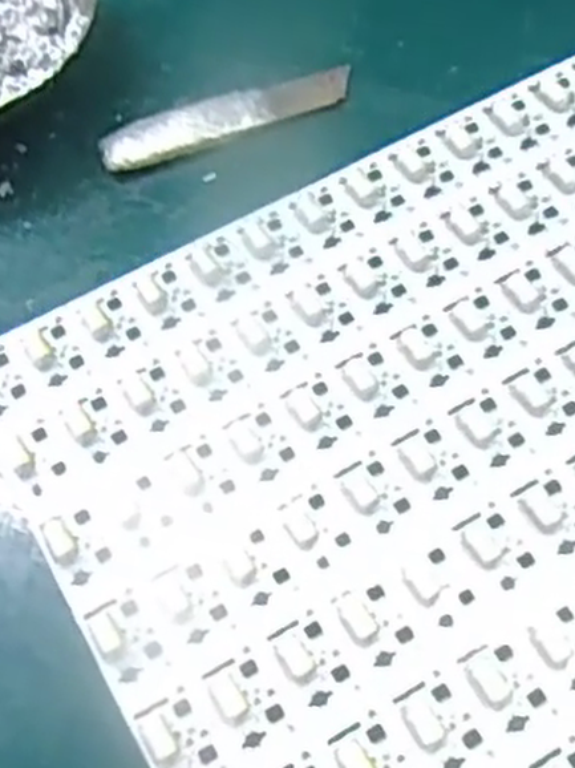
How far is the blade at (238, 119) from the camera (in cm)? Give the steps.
Endpoints: (100, 157), (349, 78)
Actual span ≈ 10.5 cm
Span in pixels = √((349 − 100)² + (157 − 78)²) = 261 px
Focal length ≈ 1030 px
Distance = focal length × actual span / span in pixels = 1030 × 10.5 / 261 = 41.4 cm
